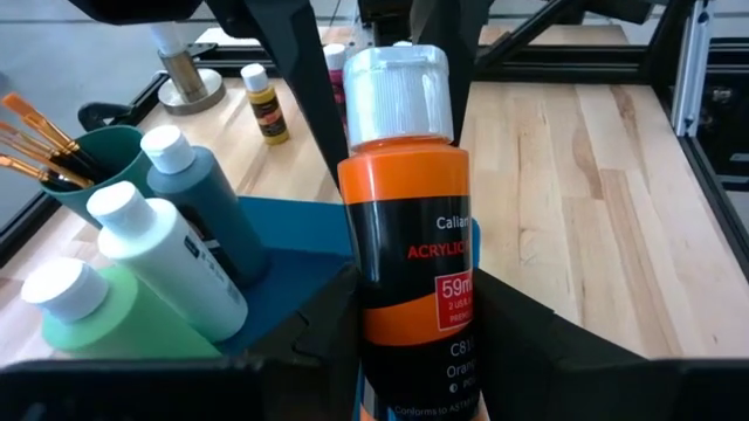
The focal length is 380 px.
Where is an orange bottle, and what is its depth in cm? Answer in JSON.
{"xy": [404, 173], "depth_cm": 8.1}
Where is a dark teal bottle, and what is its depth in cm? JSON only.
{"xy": [189, 181], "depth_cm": 26.2}
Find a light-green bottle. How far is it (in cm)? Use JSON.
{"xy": [108, 321], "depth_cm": 19.5}
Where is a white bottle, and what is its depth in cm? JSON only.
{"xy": [149, 240], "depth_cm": 22.8}
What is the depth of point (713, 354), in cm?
28.4
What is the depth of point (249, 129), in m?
0.53
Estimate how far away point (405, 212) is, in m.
0.08
